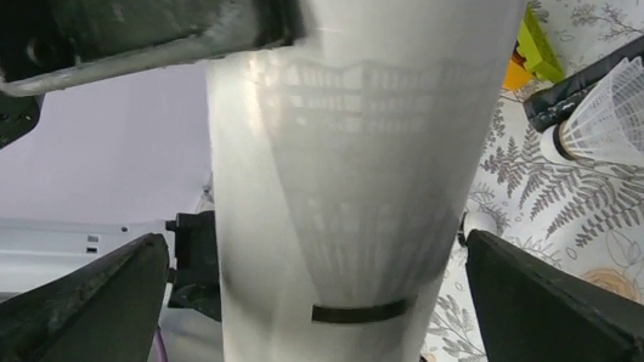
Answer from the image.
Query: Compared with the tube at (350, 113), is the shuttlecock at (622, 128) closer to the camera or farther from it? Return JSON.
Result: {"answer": "farther"}
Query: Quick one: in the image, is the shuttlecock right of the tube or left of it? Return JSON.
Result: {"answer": "right"}
